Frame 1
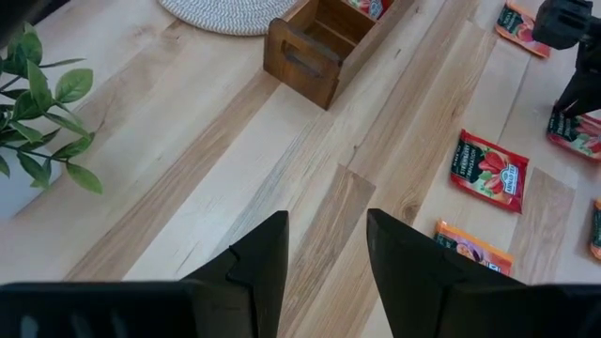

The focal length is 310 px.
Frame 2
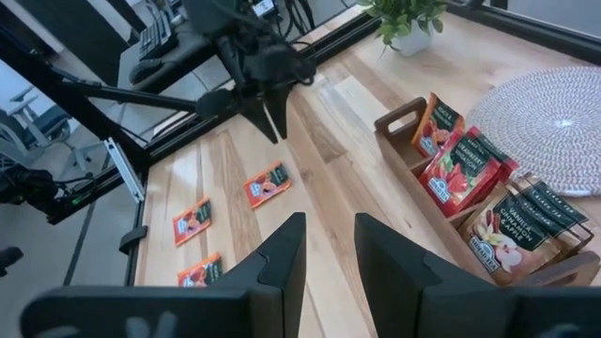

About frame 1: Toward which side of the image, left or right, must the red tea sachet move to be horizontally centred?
left

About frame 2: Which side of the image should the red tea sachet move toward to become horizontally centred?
left

